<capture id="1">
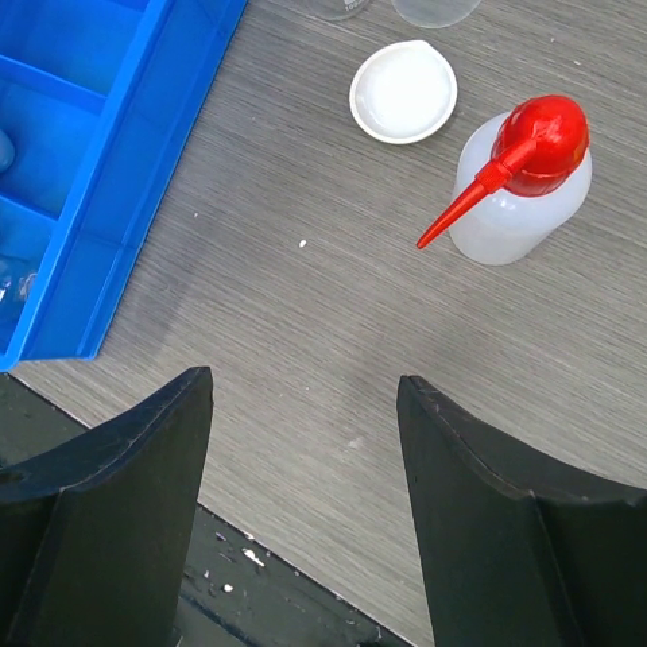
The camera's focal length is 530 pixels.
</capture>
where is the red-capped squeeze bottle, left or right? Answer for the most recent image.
right
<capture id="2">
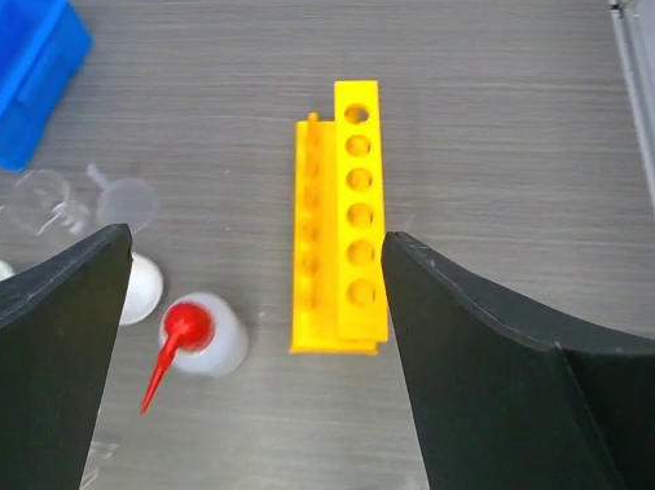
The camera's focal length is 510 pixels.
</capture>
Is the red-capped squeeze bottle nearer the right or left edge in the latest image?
left
